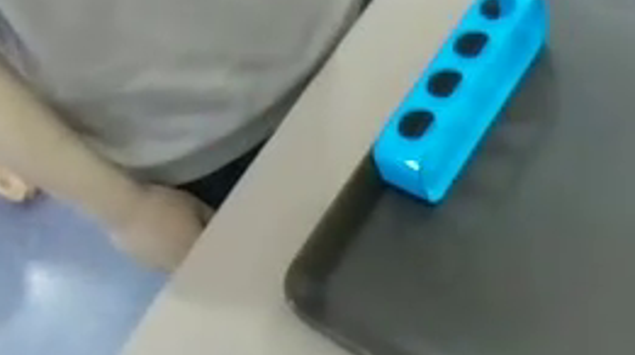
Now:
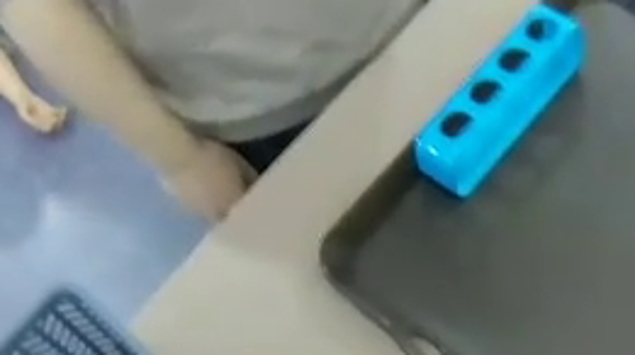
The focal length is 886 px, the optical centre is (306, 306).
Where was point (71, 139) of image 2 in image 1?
[44, 206]
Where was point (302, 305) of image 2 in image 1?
[276, 348]
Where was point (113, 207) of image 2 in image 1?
[97, 270]
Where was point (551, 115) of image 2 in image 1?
[521, 99]
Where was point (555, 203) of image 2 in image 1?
[540, 194]
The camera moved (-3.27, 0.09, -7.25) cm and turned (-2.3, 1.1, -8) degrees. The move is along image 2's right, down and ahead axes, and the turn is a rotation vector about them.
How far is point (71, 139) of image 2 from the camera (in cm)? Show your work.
In image 1: (44, 206)
Lens distortion: too large to triangulate
Estimated depth ≈ 198.6 cm
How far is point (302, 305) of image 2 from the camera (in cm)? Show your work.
In image 1: (276, 348)
Lens distortion: small
With the camera's turn undone = (276, 348) rotated by (2.3, -1.1, 8) degrees = (256, 307)
Disparity in x = 256 − 302 = -46 px
Pixels from centre = 256 − 306 = -50 px
Depth = (focal length × move right − pixels from centre × move ahead) ÷ disparity = (886 × (-3.27) − (-50) × (-7.25)) ÷ (-46) = (-2897.22 − 362.5) ÷ (-46) = -3259.72 ÷ (-46) = 70.9 cm
